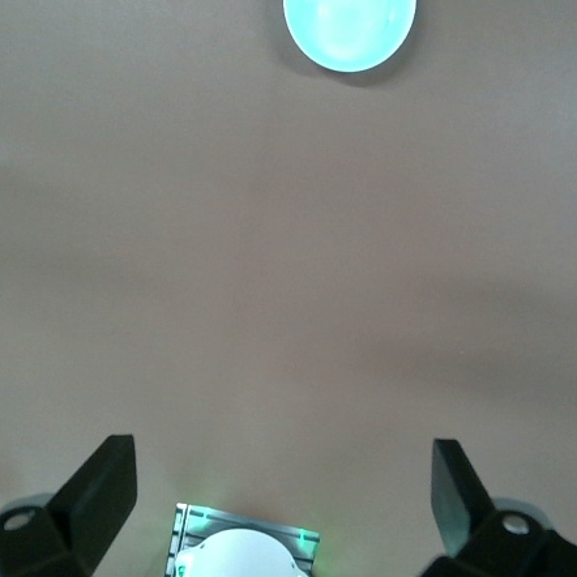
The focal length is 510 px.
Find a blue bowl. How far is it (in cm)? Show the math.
Position in the image: (349, 7)
Opposite edges: (283, 11), (415, 11)
Size in pixels = 415 - 283 = 132 px
Actual size ≈ 12.3 cm
Depth = focal length × actual size / size in pixels = 510 × 12.3 / 132 = 47.5 cm
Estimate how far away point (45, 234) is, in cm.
57.1
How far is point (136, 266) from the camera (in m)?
0.578
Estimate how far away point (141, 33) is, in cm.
50.8
